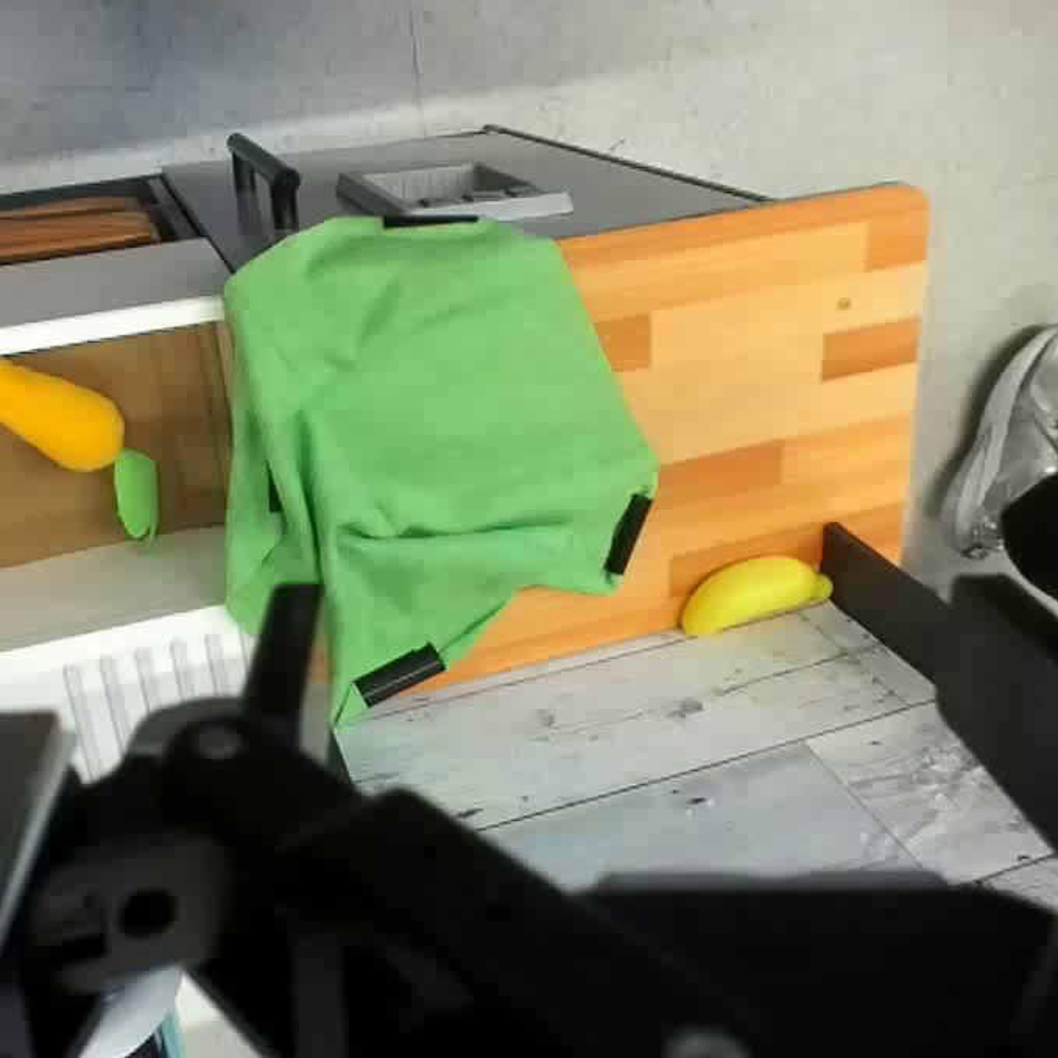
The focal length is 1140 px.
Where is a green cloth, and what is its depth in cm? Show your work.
Position in the image: (451, 402)
Endpoints: (301, 232), (486, 627)
Size in the image = sqrt((486 - 301)^2 + (627 - 232)^2) = 436 px
Real size ≈ 23.3 cm
Distance = focal length * real size / size in the image = 1140 * 23.3 / 436 = 60.9 cm
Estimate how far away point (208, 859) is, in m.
0.108
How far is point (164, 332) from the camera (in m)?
0.617
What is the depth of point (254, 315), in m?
0.537
